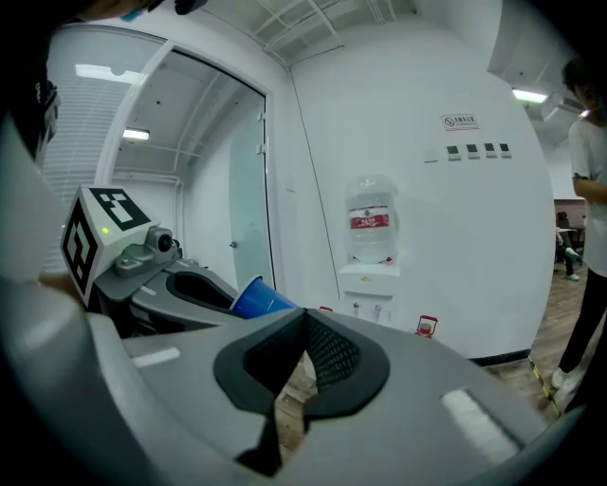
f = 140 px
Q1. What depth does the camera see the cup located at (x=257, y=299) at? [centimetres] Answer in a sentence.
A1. Relative to the camera, the cup located at (x=257, y=299) sits at a depth of 12.7 centimetres.

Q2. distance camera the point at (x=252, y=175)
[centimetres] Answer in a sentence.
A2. The point at (x=252, y=175) sits 119.5 centimetres from the camera.

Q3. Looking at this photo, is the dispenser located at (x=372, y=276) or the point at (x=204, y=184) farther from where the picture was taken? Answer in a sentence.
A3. Checking the dispenser located at (x=372, y=276) against the point at (x=204, y=184), the farther from the camera turns out to be the point at (x=204, y=184).

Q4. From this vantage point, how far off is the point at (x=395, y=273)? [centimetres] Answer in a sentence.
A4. Along the camera's viewing axis, the point at (x=395, y=273) is 57.6 centimetres out.

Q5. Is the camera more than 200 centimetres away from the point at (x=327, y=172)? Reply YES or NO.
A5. NO.

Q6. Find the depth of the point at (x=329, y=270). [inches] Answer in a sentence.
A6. The distance from the camera to the point at (x=329, y=270) is 41.2 inches.

